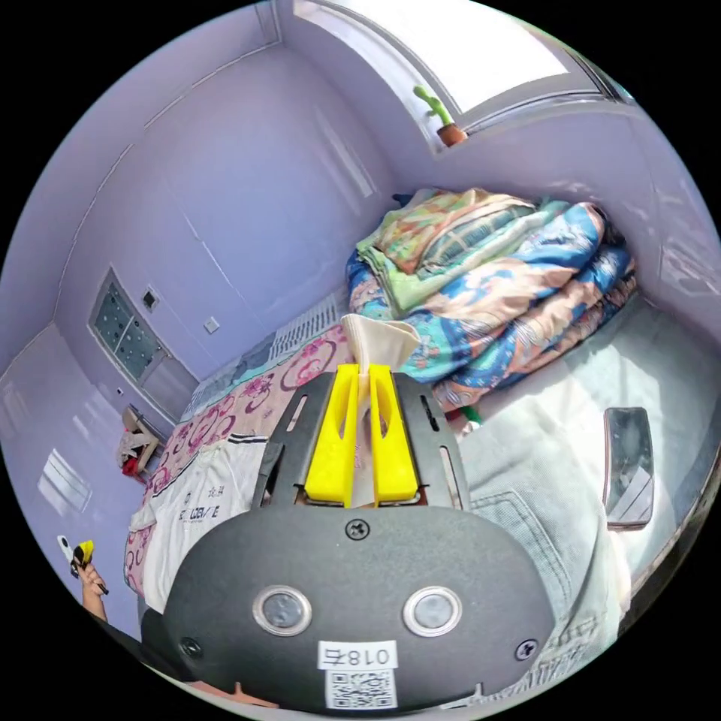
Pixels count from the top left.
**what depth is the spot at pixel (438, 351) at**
approximately 33.6 cm

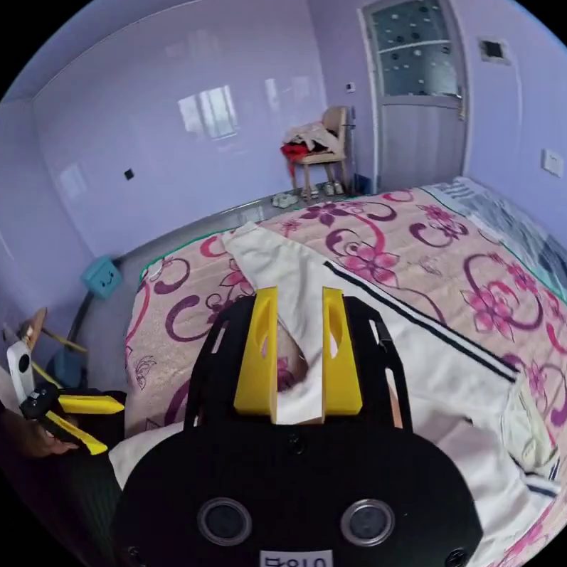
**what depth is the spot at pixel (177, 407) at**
approximately 28.1 cm

